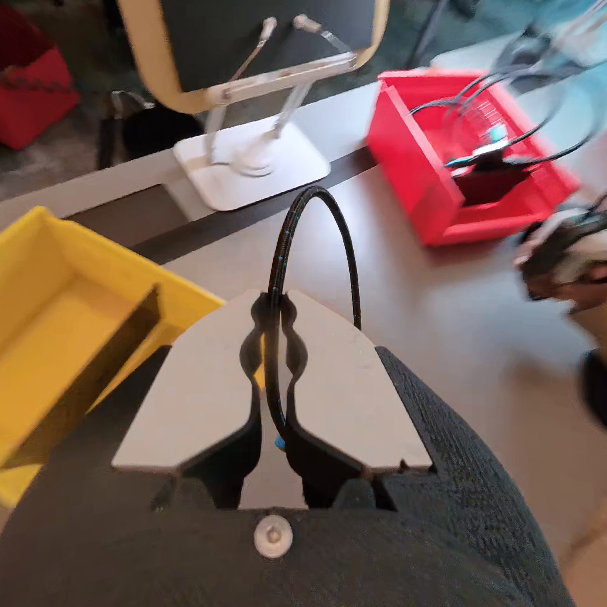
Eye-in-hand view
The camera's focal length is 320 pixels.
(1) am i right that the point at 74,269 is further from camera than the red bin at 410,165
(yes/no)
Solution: No
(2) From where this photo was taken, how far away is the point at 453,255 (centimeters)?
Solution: 55.3cm
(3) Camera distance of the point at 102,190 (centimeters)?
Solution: 46.1cm
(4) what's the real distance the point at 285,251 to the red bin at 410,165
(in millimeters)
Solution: 467mm
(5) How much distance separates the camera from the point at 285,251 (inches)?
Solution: 5.3in
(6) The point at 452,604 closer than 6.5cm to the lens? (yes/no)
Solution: Yes
